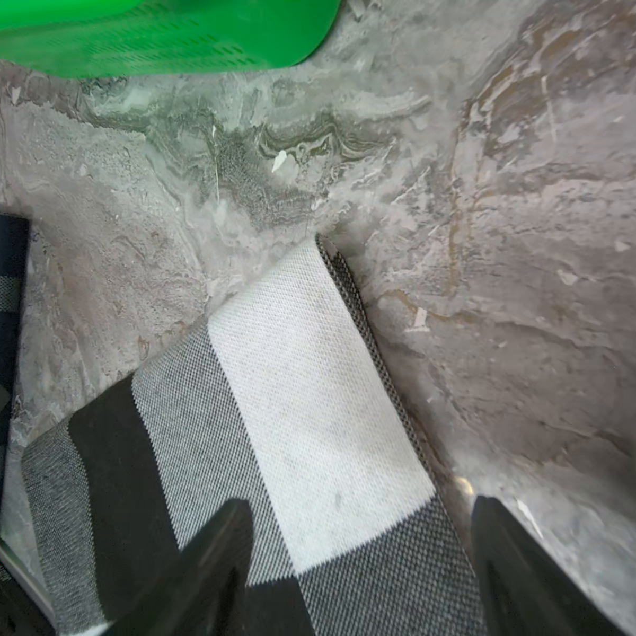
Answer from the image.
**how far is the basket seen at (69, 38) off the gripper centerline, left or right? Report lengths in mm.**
Left by 179 mm

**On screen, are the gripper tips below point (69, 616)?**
No

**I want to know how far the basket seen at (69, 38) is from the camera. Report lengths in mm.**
Approx. 208 mm

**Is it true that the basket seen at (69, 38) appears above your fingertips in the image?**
Yes

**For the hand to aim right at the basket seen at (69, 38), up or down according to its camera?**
Up

